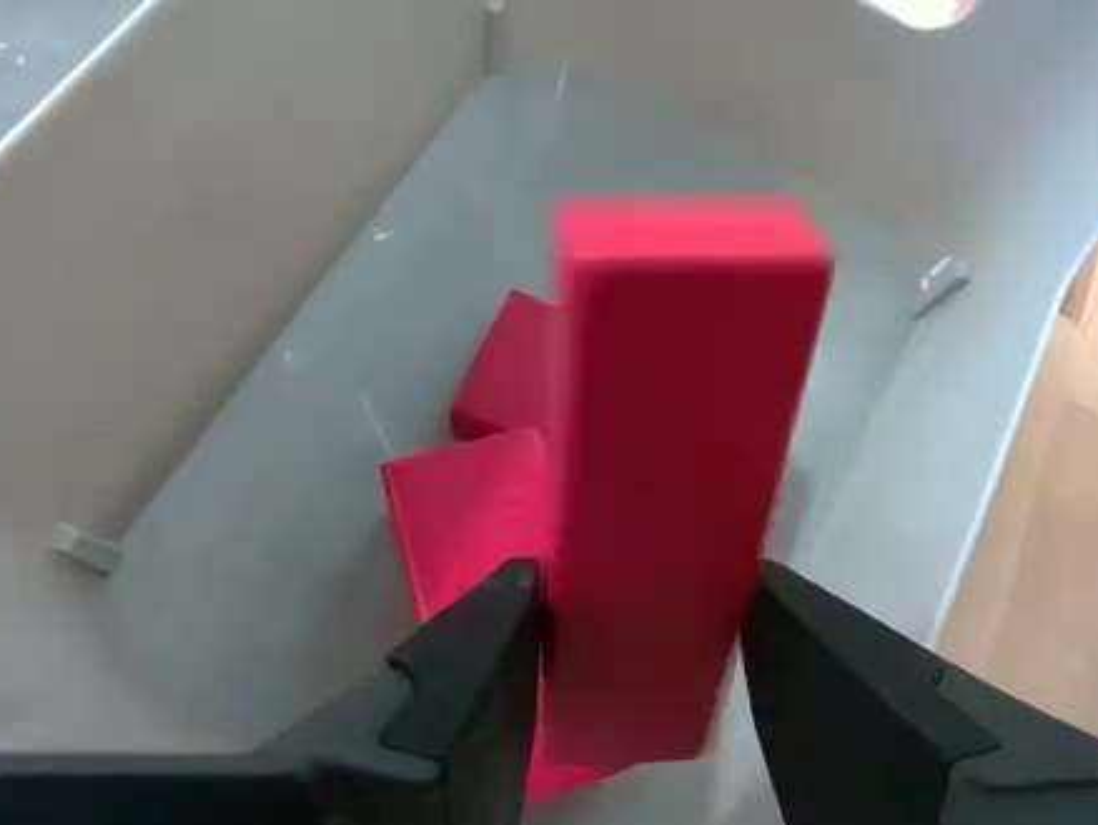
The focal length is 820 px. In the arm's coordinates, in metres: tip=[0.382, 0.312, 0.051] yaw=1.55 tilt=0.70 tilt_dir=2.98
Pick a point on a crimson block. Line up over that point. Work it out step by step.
Crimson block: pixel (678, 477)
Going straight down, the gripper lands at: (655, 600)
Error right in the image: about -0.003 m
Error up in the image: about 0.008 m
Image right, in the arm's axes = (cos(yaw), sin(yaw)) = (cos(1.55), sin(1.55)) = (0.021, 1.000)
Image up, in the arm's axes = (-sin(yaw), cos(yaw)) = (-1.000, 0.021)
Move = error right * image right + error up * image up = -0.003 * (0.021, 1.000) + 0.008 * (-1.000, 0.021) = (-0.008, -0.003) m
Target = tip + move = (0.382, 0.312) + (-0.008, -0.003) = (0.374, 0.309) m
Distance to move = sqrt((-0.008)^2 + (-0.003)^2) = 0.009 m
Already lined up (within 0.02 m)? 0.009 < 0.02, so yes
